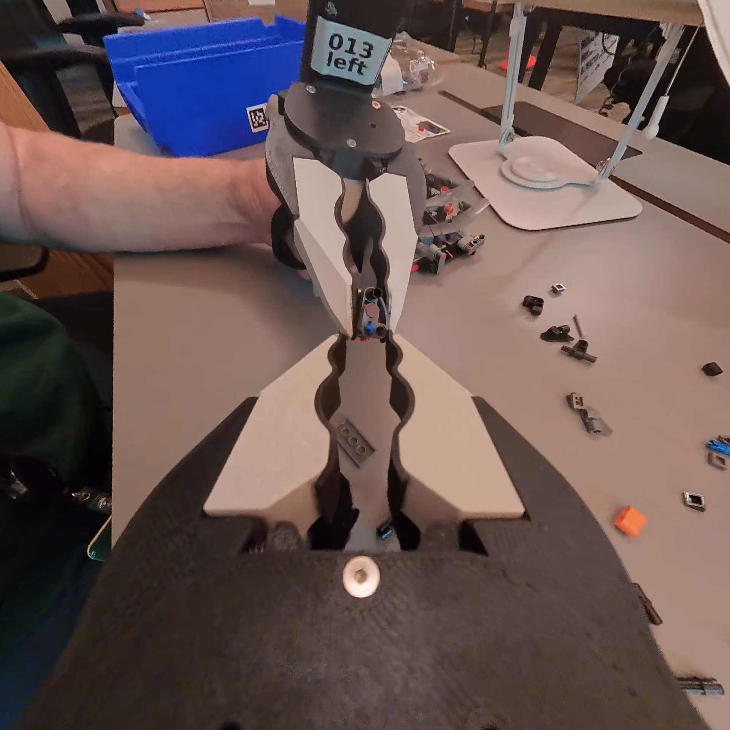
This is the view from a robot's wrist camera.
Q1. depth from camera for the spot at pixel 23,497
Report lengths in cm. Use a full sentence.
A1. Looking through the camera, the spot at pixel 23,497 is about 18.9 centimeters away.

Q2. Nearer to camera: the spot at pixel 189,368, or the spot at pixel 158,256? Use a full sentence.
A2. Comparing the spot at pixel 189,368 with the spot at pixel 158,256, the nearer to the camera is the spot at pixel 189,368.

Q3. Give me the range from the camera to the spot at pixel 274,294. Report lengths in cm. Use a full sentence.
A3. The distance from the camera to the spot at pixel 274,294 is 28.5 centimeters.

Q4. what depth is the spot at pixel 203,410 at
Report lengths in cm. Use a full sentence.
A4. The z-distance from the camera to the spot at pixel 203,410 is 21.7 centimeters.

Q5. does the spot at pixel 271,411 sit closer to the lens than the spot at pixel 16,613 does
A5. yes

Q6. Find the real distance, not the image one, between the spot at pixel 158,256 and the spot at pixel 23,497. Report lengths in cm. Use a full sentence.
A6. The spot at pixel 23,497 lies at a distance from the spot at pixel 158,256 of about 23.3 centimeters.

